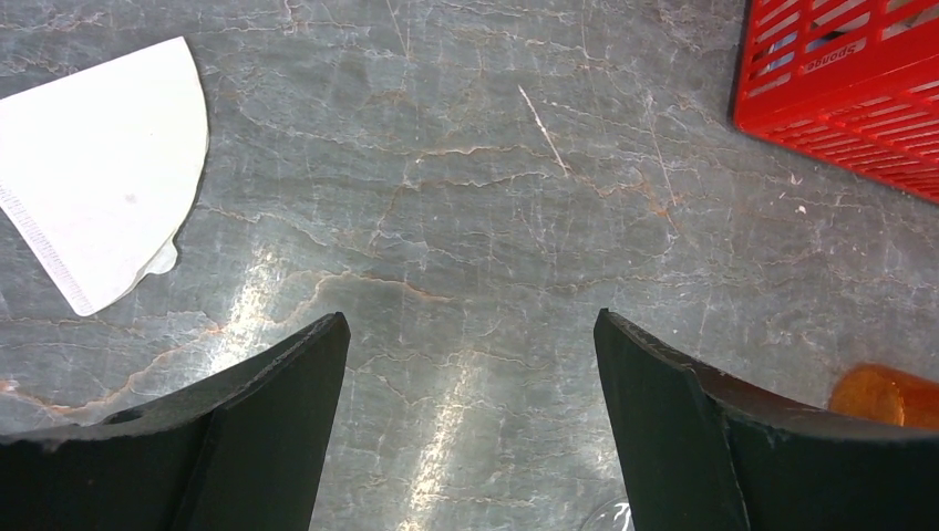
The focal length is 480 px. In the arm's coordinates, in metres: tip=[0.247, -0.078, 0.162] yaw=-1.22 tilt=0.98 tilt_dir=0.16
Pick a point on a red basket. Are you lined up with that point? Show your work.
Red basket: at (842, 77)
Where the gripper would land, going straight down: (403, 313)
Offset right in the picture ≈ 0.231 m
Offset up in the picture ≈ 0.134 m
Picture right, in the arm's axes = (cos(yaw), sin(yaw)) = (cos(-1.22), sin(-1.22)) = (0.344, -0.939)
Picture up, in the arm's axes = (-sin(yaw), cos(yaw)) = (0.939, 0.344)
Move = offset right × picture right + offset up × picture up = 0.231 × (0.344, -0.939) + 0.134 × (0.939, 0.344) = (0.205, -0.171) m
Target = tip + move = (0.247, -0.078) + (0.205, -0.171) = (0.452, -0.249) m
Length of the move = √(0.205² + (-0.171)²) = 0.267 m
Lined up (within 0.02 m)? 0.267 ≥ 0.02, so no
